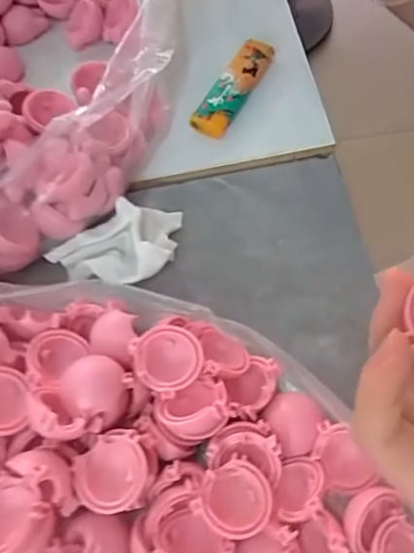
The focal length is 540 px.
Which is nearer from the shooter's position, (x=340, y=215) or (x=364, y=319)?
(x=364, y=319)

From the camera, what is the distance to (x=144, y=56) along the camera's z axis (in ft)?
1.061

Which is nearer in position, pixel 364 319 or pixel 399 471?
pixel 399 471

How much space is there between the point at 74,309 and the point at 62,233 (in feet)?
0.158

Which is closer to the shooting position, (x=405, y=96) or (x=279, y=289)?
(x=279, y=289)

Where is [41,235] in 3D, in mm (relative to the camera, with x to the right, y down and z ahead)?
(-88, -22, 296)

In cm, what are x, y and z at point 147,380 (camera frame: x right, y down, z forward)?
(-2.5, 4.5, 24.0)

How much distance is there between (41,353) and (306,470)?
0.432ft

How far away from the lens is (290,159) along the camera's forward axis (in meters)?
0.335

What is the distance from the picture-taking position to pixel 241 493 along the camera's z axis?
9.06 inches

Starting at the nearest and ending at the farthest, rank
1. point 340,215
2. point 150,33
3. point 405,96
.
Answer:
point 340,215, point 150,33, point 405,96

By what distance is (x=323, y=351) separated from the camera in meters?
0.275

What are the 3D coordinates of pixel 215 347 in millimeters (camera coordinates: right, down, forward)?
(4, 34, 268)

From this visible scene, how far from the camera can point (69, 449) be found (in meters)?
0.240

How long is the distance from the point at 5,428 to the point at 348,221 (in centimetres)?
20.1

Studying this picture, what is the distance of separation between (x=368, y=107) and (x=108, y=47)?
1060 mm

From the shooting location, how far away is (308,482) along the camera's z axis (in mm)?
240

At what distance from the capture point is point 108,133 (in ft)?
1.038

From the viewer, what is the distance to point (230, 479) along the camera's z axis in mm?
232

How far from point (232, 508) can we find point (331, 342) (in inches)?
3.70

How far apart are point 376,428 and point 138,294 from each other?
0.436 ft

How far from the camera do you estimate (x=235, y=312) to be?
29.0 centimetres

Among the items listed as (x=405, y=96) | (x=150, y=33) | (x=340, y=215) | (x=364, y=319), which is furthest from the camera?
(x=405, y=96)
